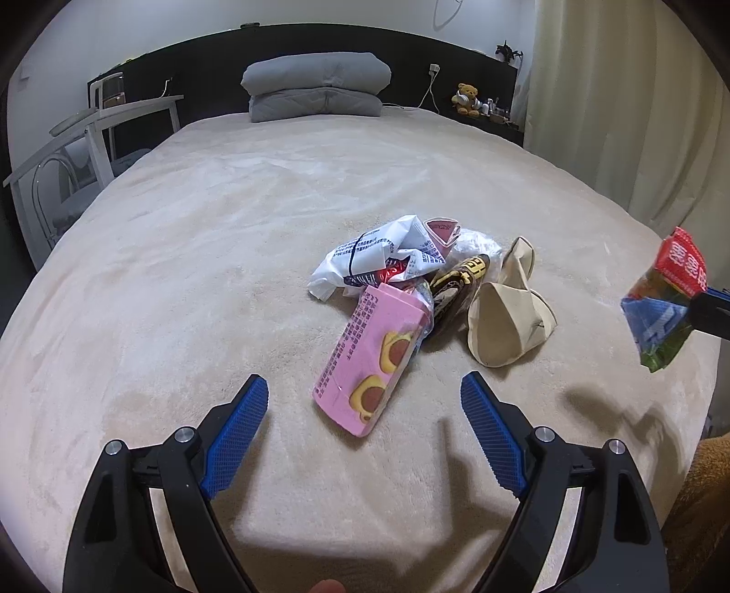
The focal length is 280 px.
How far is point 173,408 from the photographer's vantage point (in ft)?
0.370

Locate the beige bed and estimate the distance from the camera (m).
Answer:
(182, 273), 0.199 m

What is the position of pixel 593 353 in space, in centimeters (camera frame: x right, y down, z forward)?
(17.7, 3.9, 16.5)

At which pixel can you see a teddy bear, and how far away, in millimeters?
[465,98], 1466 millimeters

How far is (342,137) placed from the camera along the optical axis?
23.43 inches

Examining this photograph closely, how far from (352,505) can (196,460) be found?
0.223 feet

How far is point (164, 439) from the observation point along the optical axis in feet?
0.328

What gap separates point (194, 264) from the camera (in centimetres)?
20.8

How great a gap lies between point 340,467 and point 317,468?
10 millimetres

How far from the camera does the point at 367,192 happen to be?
319mm

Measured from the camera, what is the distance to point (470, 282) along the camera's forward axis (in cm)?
15.4

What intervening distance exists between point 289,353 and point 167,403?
7.7cm

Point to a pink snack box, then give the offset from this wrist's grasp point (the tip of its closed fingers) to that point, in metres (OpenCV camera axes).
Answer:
[369, 360], offset (0.002, -0.012, -0.016)

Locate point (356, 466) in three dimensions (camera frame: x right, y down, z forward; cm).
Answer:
(-0.5, 7.3, 11.2)

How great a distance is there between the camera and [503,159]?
2.013 ft

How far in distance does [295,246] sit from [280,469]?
0.177 metres

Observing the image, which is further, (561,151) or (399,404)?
(561,151)

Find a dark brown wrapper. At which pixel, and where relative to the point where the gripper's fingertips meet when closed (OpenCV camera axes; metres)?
[456,287], offset (0.051, -0.045, 0.023)

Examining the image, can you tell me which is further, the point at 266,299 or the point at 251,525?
the point at 266,299

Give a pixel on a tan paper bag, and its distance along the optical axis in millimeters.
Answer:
[507, 314], 140 millimeters

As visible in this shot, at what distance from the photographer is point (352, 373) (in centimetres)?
11.6

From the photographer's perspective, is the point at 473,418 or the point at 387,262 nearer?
the point at 473,418

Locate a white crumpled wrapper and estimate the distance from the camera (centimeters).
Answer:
(369, 255), 15.6 centimeters
